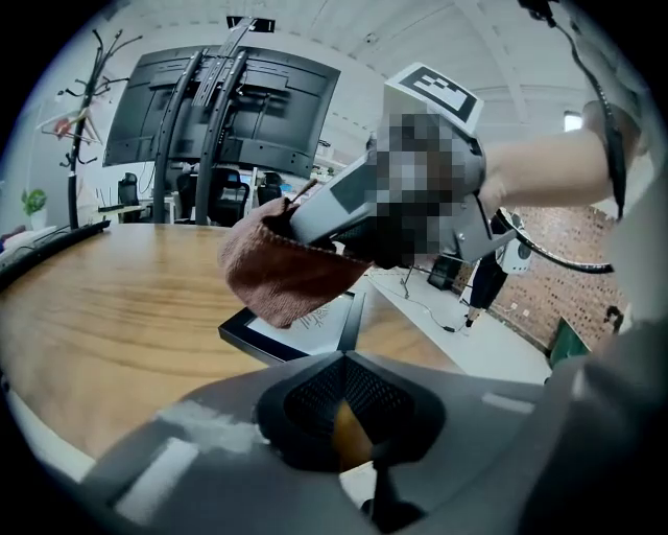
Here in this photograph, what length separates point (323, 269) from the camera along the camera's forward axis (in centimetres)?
10.8

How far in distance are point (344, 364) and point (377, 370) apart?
2.5cm

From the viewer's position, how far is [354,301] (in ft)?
0.69

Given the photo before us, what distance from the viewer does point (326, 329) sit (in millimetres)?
147

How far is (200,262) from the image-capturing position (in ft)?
0.72

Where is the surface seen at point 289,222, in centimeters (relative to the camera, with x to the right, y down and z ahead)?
(-3.5, -3.6, 11.2)

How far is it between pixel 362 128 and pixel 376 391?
13.216 ft

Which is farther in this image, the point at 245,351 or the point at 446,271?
the point at 446,271

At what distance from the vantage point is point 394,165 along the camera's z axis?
0.10m

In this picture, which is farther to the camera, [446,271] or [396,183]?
[446,271]

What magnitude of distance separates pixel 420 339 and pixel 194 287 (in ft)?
0.95

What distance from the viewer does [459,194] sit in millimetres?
94

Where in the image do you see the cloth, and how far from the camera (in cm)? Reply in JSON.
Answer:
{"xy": [273, 281], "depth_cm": 10.5}

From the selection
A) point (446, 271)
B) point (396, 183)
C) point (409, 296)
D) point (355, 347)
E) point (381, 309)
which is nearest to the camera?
point (396, 183)

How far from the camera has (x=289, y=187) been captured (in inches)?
109.94

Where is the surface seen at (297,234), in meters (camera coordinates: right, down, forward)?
(-0.028, -0.027, 0.113)

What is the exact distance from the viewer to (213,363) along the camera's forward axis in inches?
3.52

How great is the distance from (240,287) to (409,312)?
1904 mm
